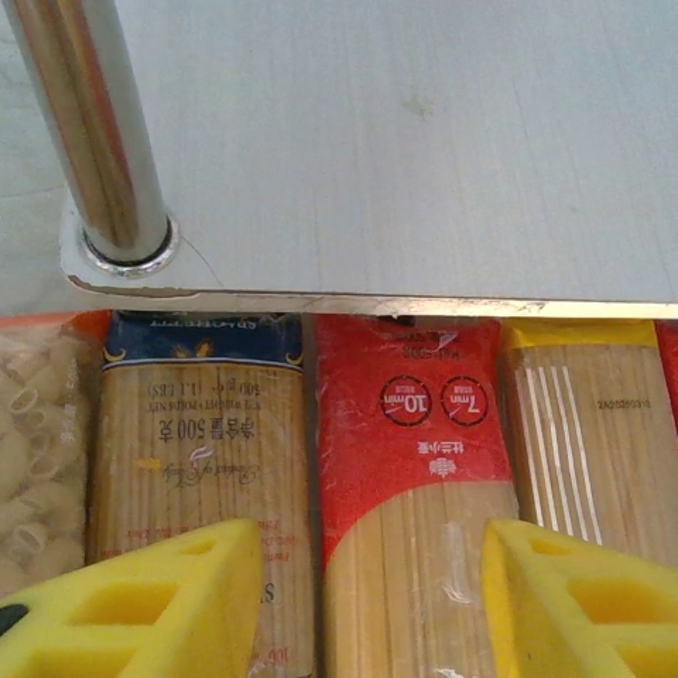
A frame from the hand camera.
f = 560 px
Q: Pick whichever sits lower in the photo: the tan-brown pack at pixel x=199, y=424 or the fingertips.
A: the fingertips
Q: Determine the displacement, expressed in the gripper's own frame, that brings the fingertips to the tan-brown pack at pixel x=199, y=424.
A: 6.2cm left / 4.3cm down / 10.0cm forward
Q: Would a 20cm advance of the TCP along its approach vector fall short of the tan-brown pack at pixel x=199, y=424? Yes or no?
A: no
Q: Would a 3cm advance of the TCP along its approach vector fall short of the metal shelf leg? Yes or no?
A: yes
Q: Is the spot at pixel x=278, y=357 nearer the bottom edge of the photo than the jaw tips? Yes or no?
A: no
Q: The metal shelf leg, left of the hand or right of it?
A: left
